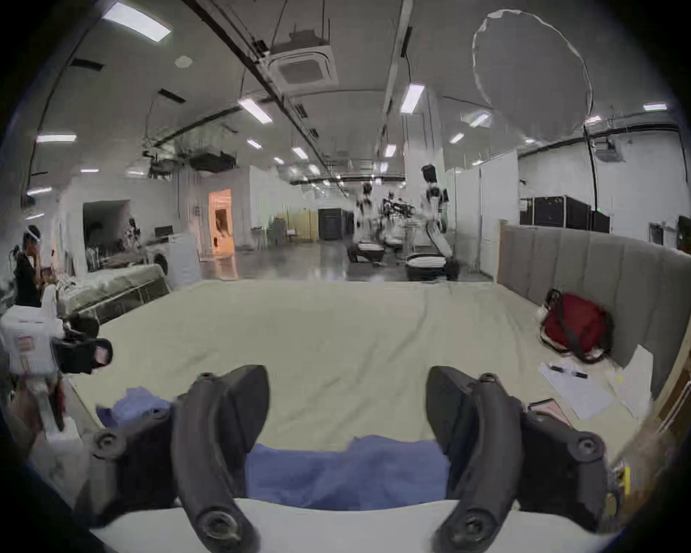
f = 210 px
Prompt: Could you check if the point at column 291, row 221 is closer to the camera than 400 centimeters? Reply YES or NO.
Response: NO

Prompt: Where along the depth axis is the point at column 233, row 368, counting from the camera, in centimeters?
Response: 43.2

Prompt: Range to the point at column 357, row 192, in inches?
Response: 328.2

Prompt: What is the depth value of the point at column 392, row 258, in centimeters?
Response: 436.1

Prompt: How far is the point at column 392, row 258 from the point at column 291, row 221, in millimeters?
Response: 5183

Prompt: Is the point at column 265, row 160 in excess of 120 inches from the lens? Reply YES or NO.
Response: YES

